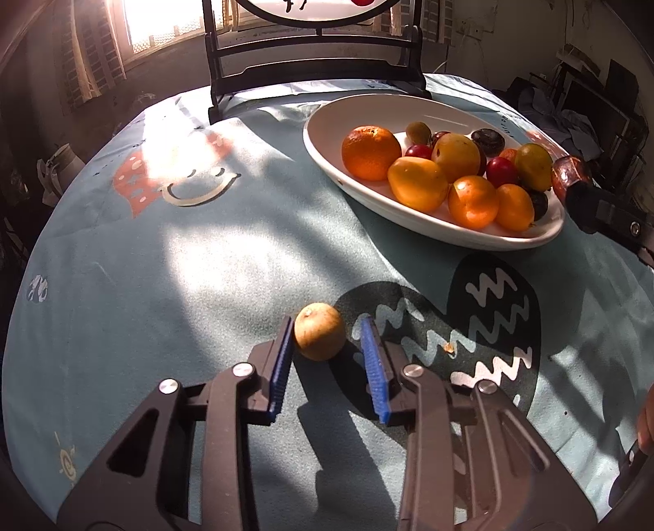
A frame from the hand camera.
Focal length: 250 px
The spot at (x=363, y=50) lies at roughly 73.6 centimetres from the camera.
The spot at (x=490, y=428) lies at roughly 4.7 centimetres from the camera.
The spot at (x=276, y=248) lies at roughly 15.8 centimetres from the camera.
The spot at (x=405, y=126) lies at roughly 26.0 centimetres from the camera.
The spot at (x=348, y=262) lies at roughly 15.0 centimetres from the camera.
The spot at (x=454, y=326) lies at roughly 12.9 centimetres from the camera.
